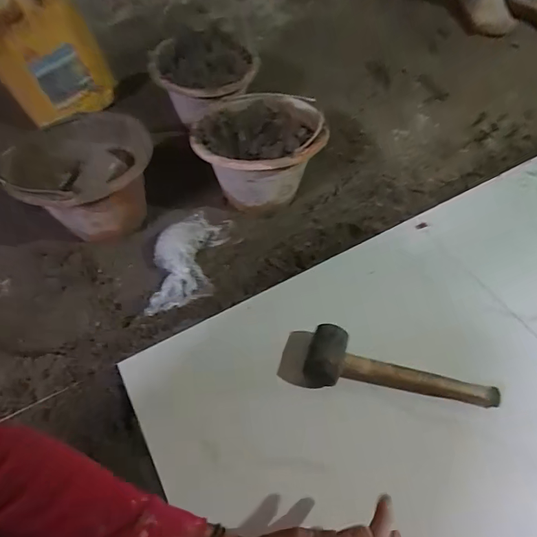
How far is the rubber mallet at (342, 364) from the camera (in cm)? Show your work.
Opposite edges: (302, 370), (500, 392)
Actual size ≈ 29.1 cm
Size in pixels = sqrt((500 - 302)^2 + (392 - 370)^2) = 199 px
Focal length ≈ 390 px
Depth = focal length * actual size / size in pixels = 390 * 29.1 / 199 = 57.0 cm
